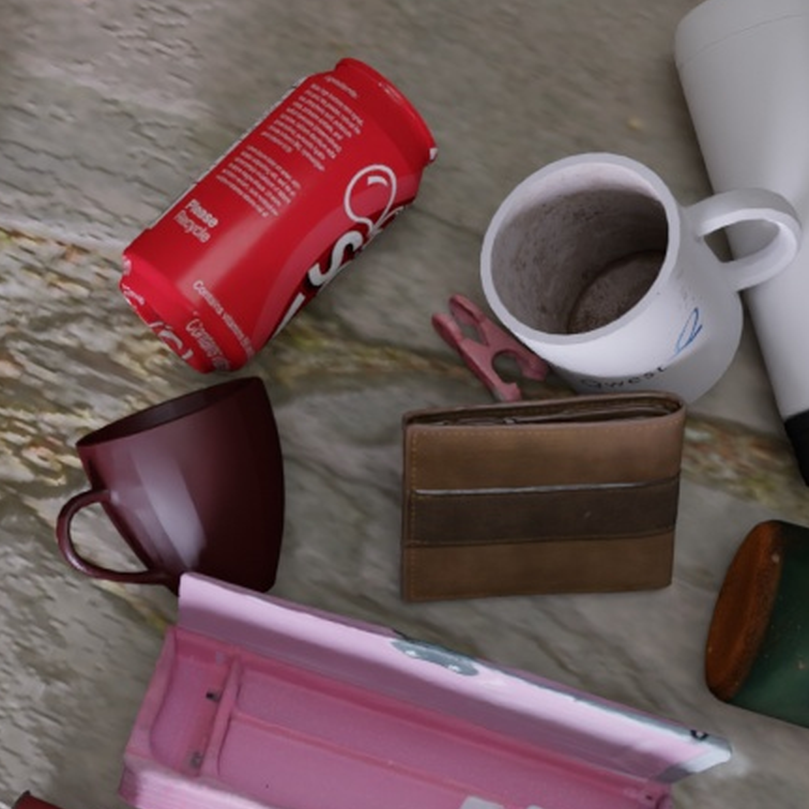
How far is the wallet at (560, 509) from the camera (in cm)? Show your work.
Opposite edges: (401, 496), (679, 496)
Physical size ≈ 12.0 cm
Size in the image = 679 - 401 = 278 px
Focal length ≈ 1720 px
Depth = focal length × physical size / size in the image = 1720 × 12.0 / 278 = 74.2 cm
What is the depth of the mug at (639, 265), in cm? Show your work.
Opposite edges: (480, 248), (799, 248)
Physical size ≈ 13.4 cm
Size in the image = 799 - 480 = 319 px
Depth = focal length × physical size / size in the image = 1720 × 13.4 / 319 = 72.3 cm
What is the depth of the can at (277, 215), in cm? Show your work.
Opposite edges: (153, 331), (402, 93)
Physical size ≈ 15.4 cm
Size in the image = √((402 - 153)² + (331 - 93)²) = 344 px
Depth = focal length × physical size / size in the image = 1720 × 15.4 / 344 = 77.0 cm
